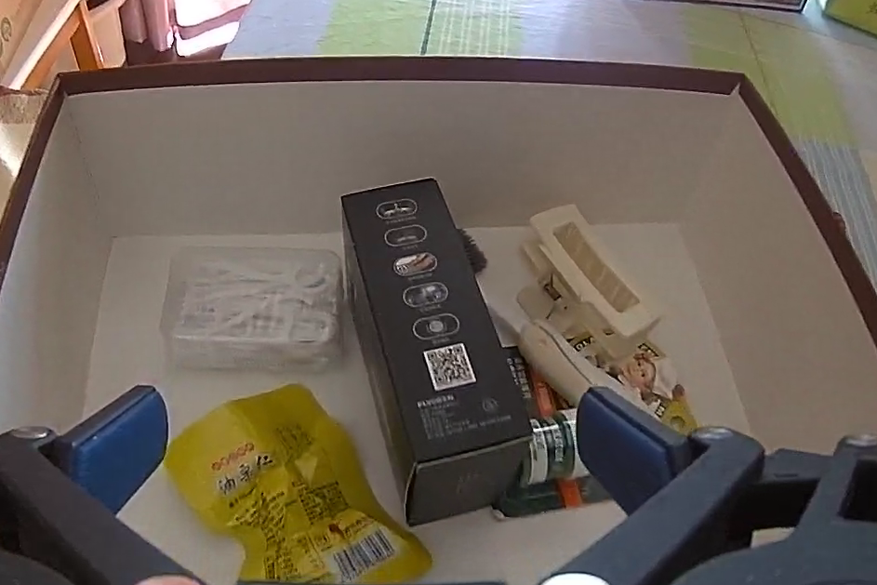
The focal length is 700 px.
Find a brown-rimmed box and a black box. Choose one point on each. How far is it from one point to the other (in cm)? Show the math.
Brown-rimmed box: pixel (146, 165), depth ≈ 33.3 cm
Black box: pixel (451, 407), depth ≈ 23.5 cm
Gap in the image plane ≈ 16.9 cm
Depth gap = 33.3 - 23.5 = 9.8 cm
Total distance = √(gap in the image plane² + depth gap²) = √(16.9² + 9.8²) = 19.5 cm
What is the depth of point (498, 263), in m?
0.375
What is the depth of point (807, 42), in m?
0.555
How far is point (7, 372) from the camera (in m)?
0.225
